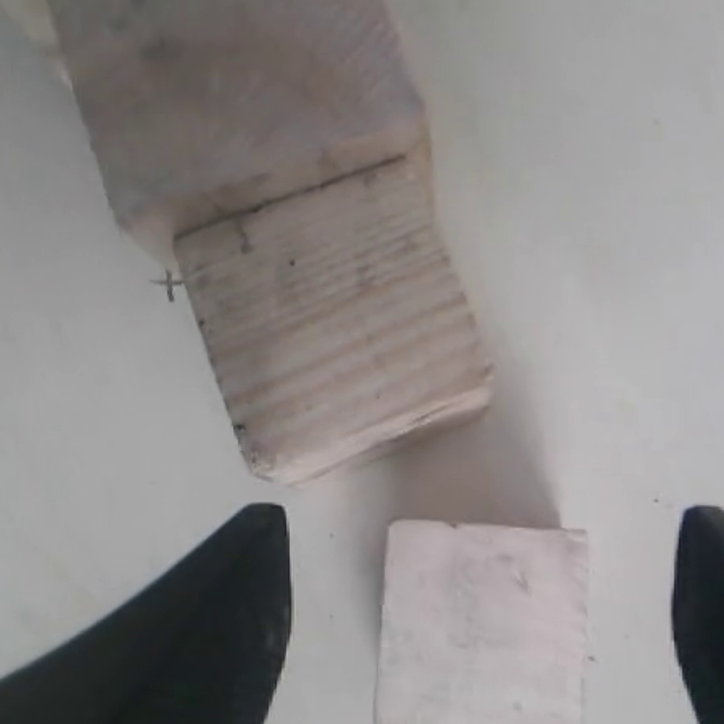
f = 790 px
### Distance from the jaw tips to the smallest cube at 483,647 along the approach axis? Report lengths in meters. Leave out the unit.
0.017

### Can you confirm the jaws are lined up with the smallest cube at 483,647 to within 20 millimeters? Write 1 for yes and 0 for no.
0

